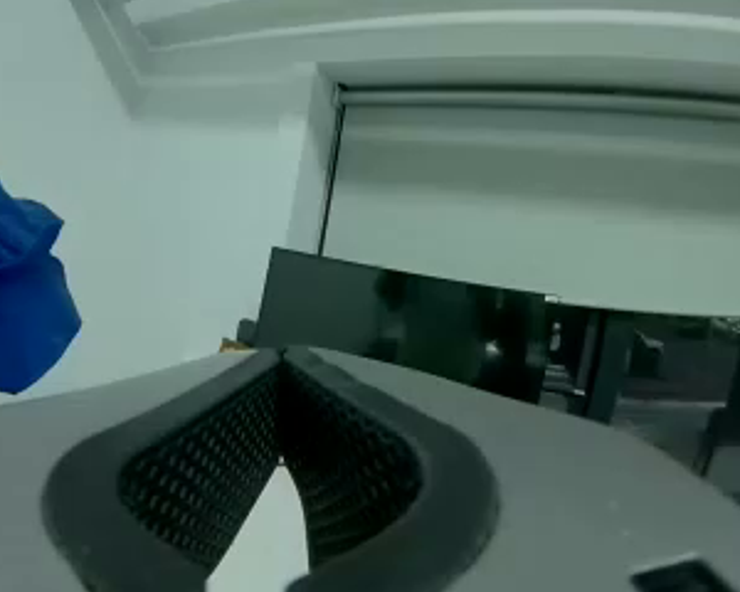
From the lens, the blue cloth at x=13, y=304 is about 7.5 in away.
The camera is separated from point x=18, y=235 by 7.1 in.
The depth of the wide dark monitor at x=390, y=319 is 32.8 in.
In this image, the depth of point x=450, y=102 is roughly 44.0 in.
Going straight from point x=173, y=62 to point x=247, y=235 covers 34.5 in.
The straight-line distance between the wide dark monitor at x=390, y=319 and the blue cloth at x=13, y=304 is 27.7 in.
